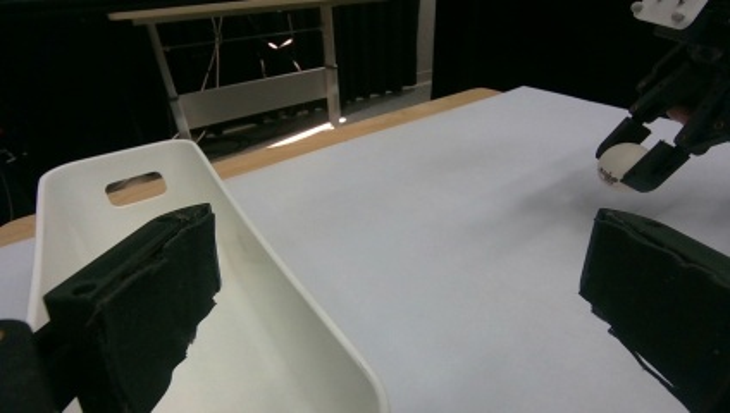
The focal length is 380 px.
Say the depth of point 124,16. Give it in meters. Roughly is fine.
1.24 m

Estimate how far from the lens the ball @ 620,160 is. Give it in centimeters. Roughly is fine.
29 cm

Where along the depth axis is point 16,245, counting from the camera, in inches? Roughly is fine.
14 in

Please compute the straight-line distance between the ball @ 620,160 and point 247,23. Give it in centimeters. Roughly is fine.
203 cm

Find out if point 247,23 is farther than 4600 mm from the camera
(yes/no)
no

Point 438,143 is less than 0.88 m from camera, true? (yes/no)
yes

